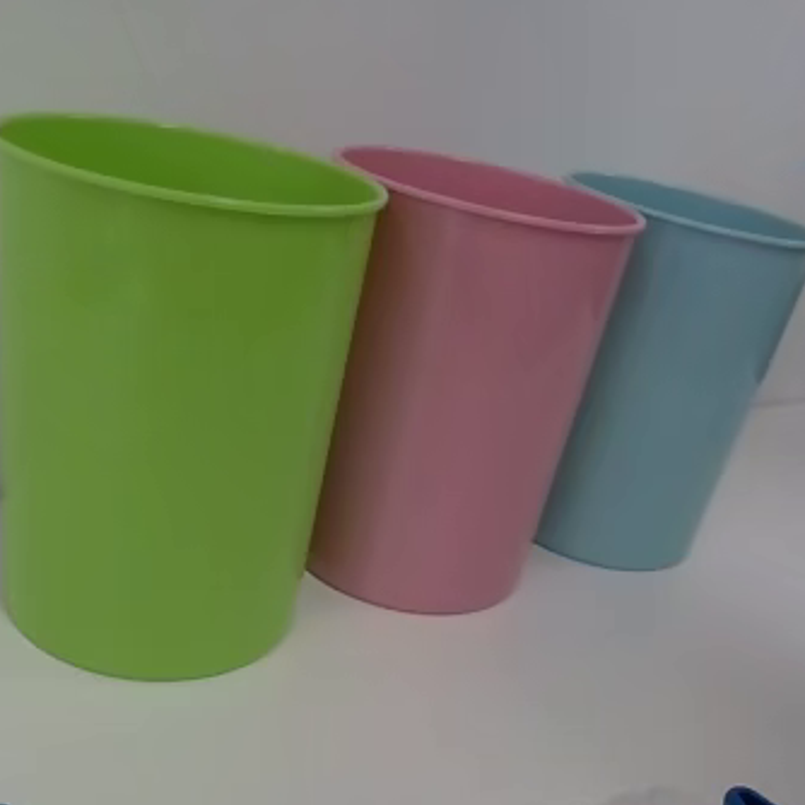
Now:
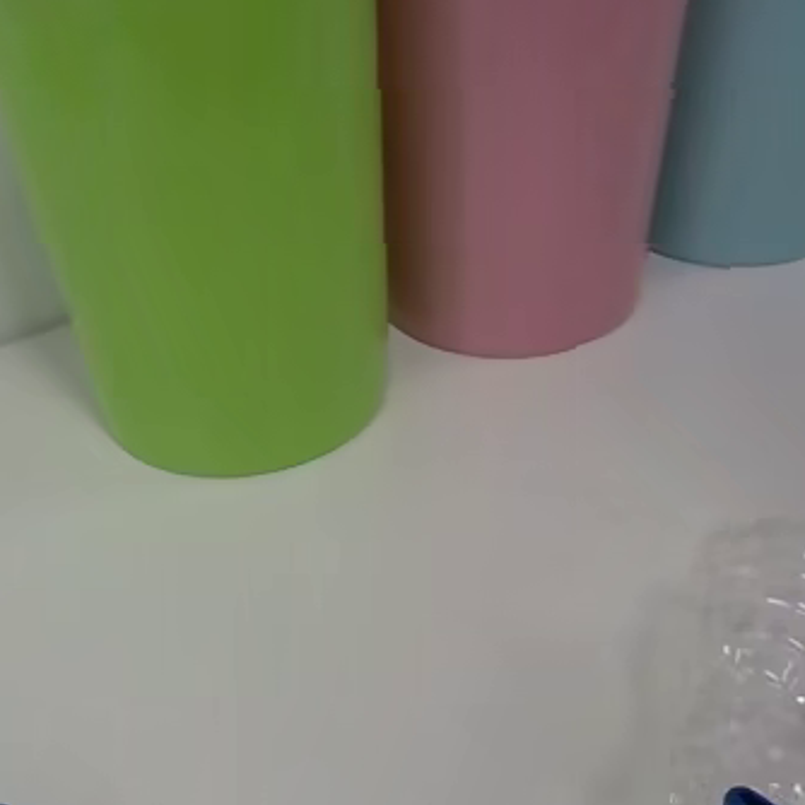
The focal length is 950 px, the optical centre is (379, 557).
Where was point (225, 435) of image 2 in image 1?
[140, 636]
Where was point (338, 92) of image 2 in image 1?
[323, 354]
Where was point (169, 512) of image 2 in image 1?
[65, 703]
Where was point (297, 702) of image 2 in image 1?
out of view
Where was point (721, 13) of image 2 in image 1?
[615, 365]
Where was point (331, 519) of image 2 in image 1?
[232, 735]
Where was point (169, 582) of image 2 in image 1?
[59, 775]
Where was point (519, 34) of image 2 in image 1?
[470, 344]
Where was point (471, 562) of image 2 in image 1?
[368, 797]
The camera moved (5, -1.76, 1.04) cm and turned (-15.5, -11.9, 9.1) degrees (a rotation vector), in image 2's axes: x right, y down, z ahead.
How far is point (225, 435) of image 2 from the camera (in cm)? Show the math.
Match in image 1: (140, 636)
Lens distortion: small
Corrected for the turn = (140, 636) rotated by (15.5, 11.9, -9.1) degrees = (336, 399)
Disparity in x = 336 - 225 = 111 px
Pixels from centre = 336 - 379 = -43 px
Depth = (focal length * move right - pixels from centre * move ahead) / disparity = (950 * 5 - (-43) * 1.04) / 111 = (4750 - (-44.72)) / 111 = 4794.72 / 111 = 43.2 cm
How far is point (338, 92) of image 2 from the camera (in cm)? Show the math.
Match in image 1: (323, 354)
Lens distortion: small
Corrected for the turn = (323, 354) rotated by (15.5, 11.9, -9.1) degrees = (469, 56)
Disparity in x = 469 - 338 = 131 px
Pixels from centre = 469 - 379 = 90 px
Depth = (focal length * move right - pixels from centre * move ahead) / disparity = (950 * 5 - 90 * 1.04) / 131 = (4750 - 93.6) / 131 = 4656.4 / 131 = 35.5 cm
